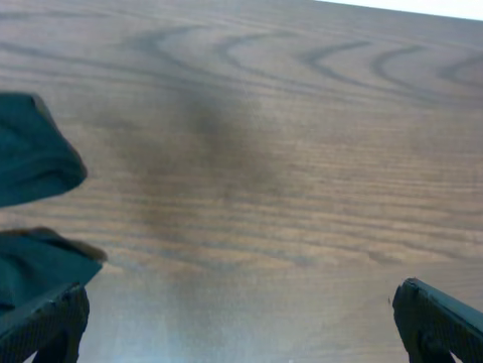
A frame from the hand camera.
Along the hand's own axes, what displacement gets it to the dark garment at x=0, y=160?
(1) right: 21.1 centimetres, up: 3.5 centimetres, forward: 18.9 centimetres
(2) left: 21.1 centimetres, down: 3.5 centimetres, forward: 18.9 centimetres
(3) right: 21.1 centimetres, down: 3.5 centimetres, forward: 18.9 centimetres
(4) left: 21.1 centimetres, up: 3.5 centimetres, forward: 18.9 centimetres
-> 2
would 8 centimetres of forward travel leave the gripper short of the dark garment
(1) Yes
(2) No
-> 1
